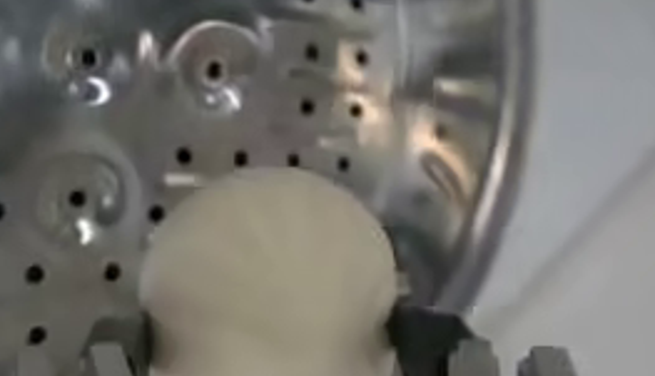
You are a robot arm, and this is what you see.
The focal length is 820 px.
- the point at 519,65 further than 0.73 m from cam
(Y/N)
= N
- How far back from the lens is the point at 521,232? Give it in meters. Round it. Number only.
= 0.60
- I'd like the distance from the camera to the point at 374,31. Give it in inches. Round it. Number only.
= 14
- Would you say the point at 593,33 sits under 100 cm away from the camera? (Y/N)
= Y
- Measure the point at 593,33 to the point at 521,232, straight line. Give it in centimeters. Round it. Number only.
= 16
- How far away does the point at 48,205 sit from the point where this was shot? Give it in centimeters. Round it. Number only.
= 29
